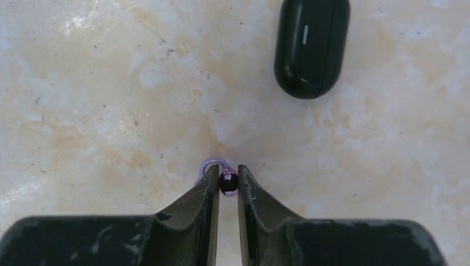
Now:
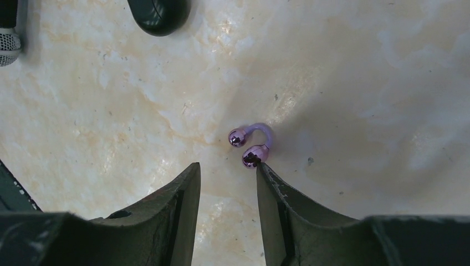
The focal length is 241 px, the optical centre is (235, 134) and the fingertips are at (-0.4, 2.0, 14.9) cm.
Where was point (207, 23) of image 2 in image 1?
[331, 107]
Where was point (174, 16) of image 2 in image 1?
[324, 91]
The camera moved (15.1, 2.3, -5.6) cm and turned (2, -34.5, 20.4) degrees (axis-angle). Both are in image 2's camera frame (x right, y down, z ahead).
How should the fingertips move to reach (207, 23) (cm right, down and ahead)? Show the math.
Same point in image 1: (331, 107)
Lens distortion: small
With the camera's turn undone = (331, 107) rotated by (-2, 34.5, -20.4) degrees = (556, 14)
Disparity in x = 556 − 207 = 349 px
Pixels from centre = 556 − 235 = 321 px
Depth = (focal length × move right − pixels from centre × move ahead) ÷ disparity = (241 × 15.1 − 321 × (-5.6)) ÷ 349 = (3639.1 − (-1797.6)) ÷ 349 = 5436.7 ÷ 349 = 15.6 cm
Right of the camera = (x − centre x) × depth ÷ focal length = (207 − 235) × 15.6 ÷ 241 = -1.8 cm
Down from the camera = (y − centre y) × depth ÷ focal length = (23 − 134) × 15.6 ÷ 241 = -7.2 cm
Offset = (right, down, depth) − fingertips = (-1.8, -7.2, 15.6) − (-0.4, 2.0, 14.9) = (-1.4, -9.2, 0.7) cm
Is that point where the fingertips would close? no
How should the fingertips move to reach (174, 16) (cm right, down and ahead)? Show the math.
Same point in image 1: (324, 91)
Lens distortion: small
With the camera's turn undone = (324, 91) rotated by (-2, 34.5, -20.4) degrees = (528, -1)
Disparity in x = 528 − 174 = 354 px
Pixels from centre = 528 − 235 = 293 px
Depth = (focal length × move right − pixels from centre × move ahead) ÷ disparity = (241 × 15.1 − 293 × (-5.6)) ÷ 354 = (3639.1 − (-1640.8)) ÷ 354 = 5279.9 ÷ 354 = 14.9 cm
Right of the camera = (x − centre x) × depth ÷ focal length = (174 − 235) × 14.9 ÷ 241 = -3.8 cm
Down from the camera = (y − centre y) × depth ÷ focal length = (16 − 134) × 14.9 ÷ 241 = -7.3 cm
Offset = (right, down, depth) − fingertips = (-3.8, -7.3, 14.9) − (-0.4, 2.0, 14.9) = (-3.4, -9.3, 0.0) cm
Is that point where the fingertips would close? no
